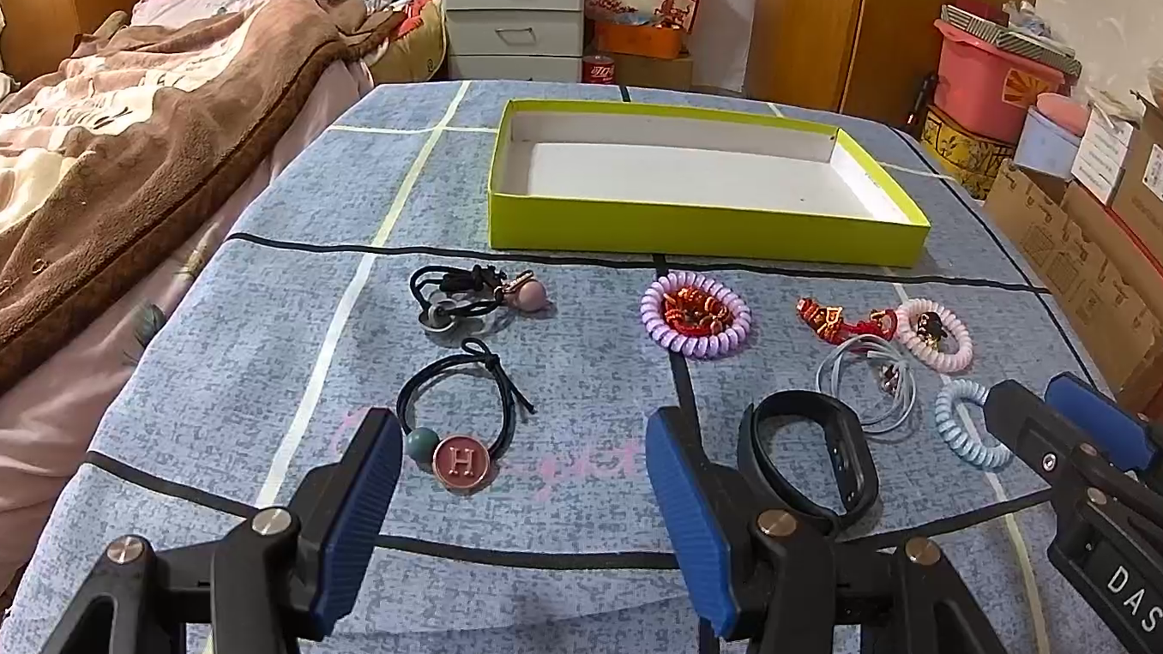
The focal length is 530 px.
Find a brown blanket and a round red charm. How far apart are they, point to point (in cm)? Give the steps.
Brown blanket: at (88, 177), depth ≈ 47.0 cm
Round red charm: at (460, 456), depth ≈ 17.9 cm
Gap in the image plane ≈ 53.6 cm
Depth gap = 47.0 − 17.9 = 29.1 cm
Total distance = √(gap in the image plane² + depth gap²) = √(53.6² + 29.1²) = 61.0 cm
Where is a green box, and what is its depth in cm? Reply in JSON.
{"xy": [607, 177], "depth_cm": 34.5}
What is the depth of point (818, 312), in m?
0.236
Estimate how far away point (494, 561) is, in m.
0.152
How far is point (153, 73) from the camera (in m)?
0.862
